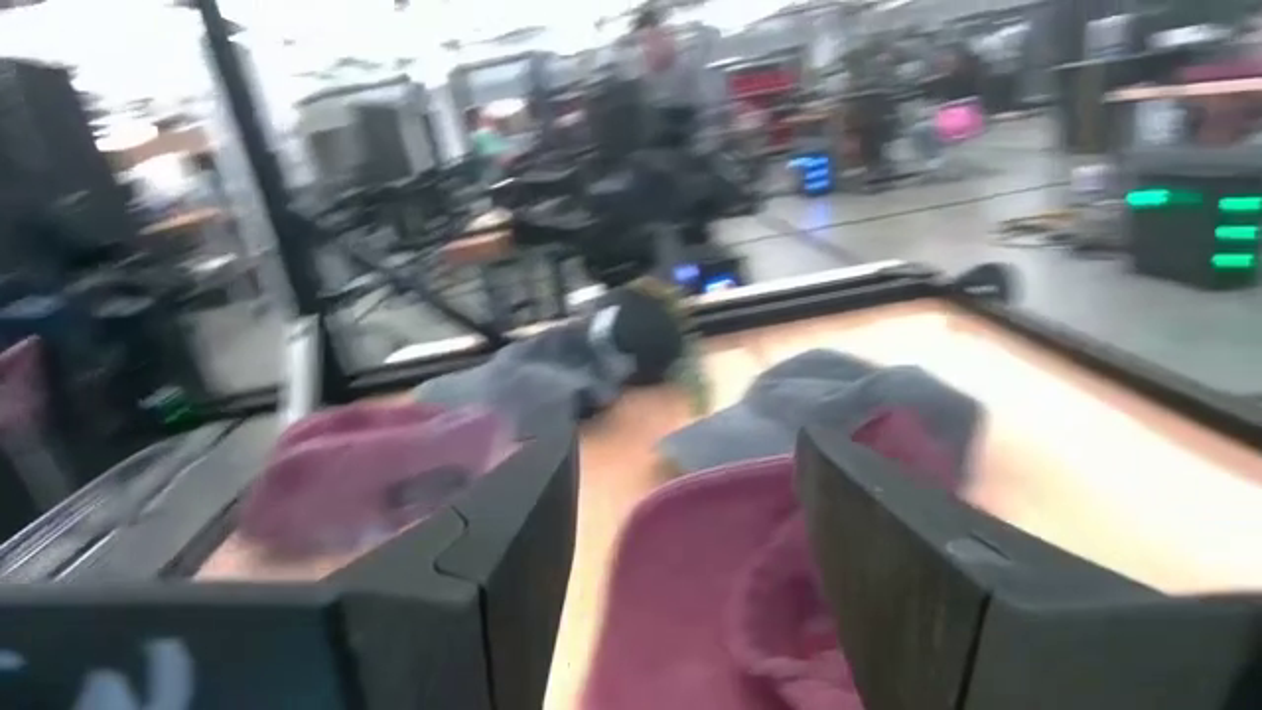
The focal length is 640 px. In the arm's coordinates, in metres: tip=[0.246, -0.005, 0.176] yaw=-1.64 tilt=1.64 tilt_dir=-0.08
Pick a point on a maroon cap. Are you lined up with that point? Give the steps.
Maroon cap: pixel (712, 572)
Where the gripper would land if lowered straight down: below the picture
Error right in the picture: about 0.005 m
Error up in the picture: about 0.180 m
Picture right, in the arm's axes = (cos(yaw), sin(yaw)) = (cos(-1.64), sin(-1.64)) = (-0.069, -0.998)
Picture up, in the arm's axes = (-sin(yaw), cos(yaw)) = (0.998, -0.069)
Move = error right * picture right + error up * picture up = 0.005 * (-0.069, -0.998) + 0.180 * (0.998, -0.069) = (0.179, -0.017) m
New position = tip + move = (0.246, -0.005) + (0.179, -0.017) = (0.425, -0.022) m
Length of the move = sqrt(0.179^2 + (-0.017)^2) = 0.180 m
Lined up (within 0.02 m)? 0.180 >= 0.02, so no
